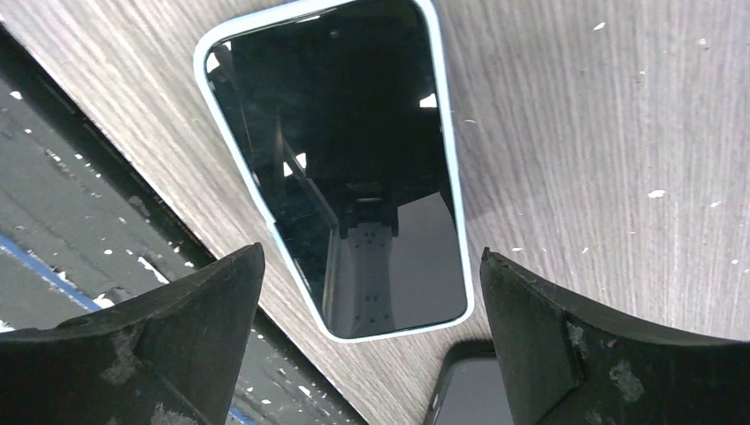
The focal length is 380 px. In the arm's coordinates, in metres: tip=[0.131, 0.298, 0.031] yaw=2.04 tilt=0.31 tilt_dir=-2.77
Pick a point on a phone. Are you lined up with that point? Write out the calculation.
Phone: at (470, 398)
Where the gripper would land: (369, 237)
Offset right in the picture ≈ 0.060 m
Offset up in the picture ≈ -0.125 m
Picture right, in the arm's axes = (cos(yaw), sin(yaw)) = (cos(2.04), sin(2.04)) = (-0.452, 0.892)
Picture up, in the arm's axes = (-sin(yaw), cos(yaw)) = (-0.892, -0.452)
Move = offset right × picture right + offset up × picture up = 0.060 × (-0.452, 0.892) + (-0.125) × (-0.892, -0.452) = (0.084, 0.110) m
Target = tip + move = (0.131, 0.298) + (0.084, 0.110) = (0.215, 0.408) m
Distance to move = √(0.084² + 0.110²) = 0.138 m
Lined up (within 0.02 m)? 0.138 ≥ 0.02, so no
